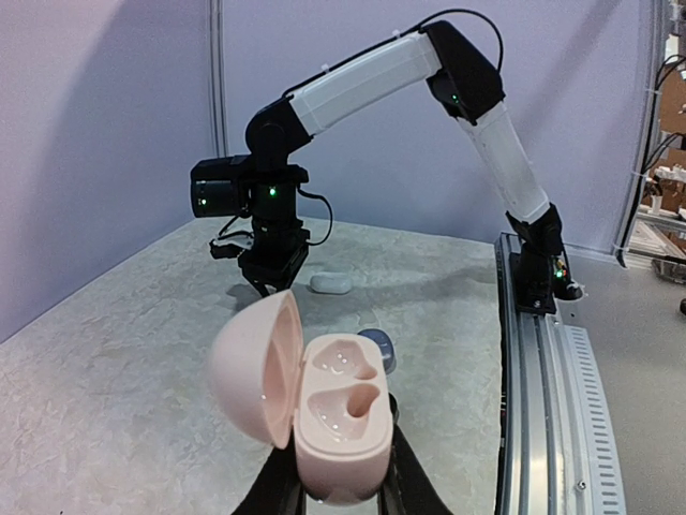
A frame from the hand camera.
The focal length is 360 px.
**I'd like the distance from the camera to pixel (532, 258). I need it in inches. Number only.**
21.4

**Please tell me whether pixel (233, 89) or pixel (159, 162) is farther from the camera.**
pixel (233, 89)

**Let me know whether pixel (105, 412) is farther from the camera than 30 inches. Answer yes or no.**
No.

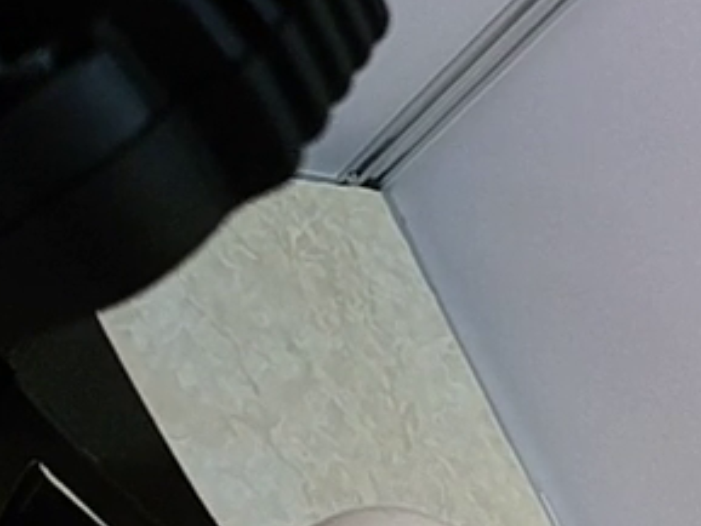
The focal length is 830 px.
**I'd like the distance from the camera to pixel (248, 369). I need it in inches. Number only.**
22.0

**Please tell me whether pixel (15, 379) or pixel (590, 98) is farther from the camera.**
pixel (590, 98)

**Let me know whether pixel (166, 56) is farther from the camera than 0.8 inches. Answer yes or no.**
Yes.

